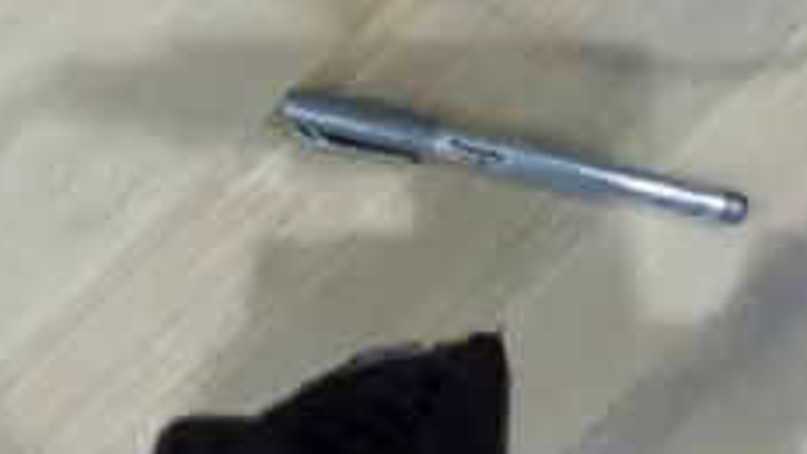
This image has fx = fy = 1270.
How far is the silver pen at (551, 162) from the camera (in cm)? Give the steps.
True span ≈ 14.3 cm
Edges: (277, 109), (747, 200)
Span in pixels = sqrt((747 - 277)^2 + (200 - 109)^2) = 479 px
Distance from the camera = focal length * true span / span in pixels = 1270 * 14.3 / 479 = 37.9 cm
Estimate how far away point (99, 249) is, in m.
0.374
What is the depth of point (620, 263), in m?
0.392
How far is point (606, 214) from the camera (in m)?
0.391
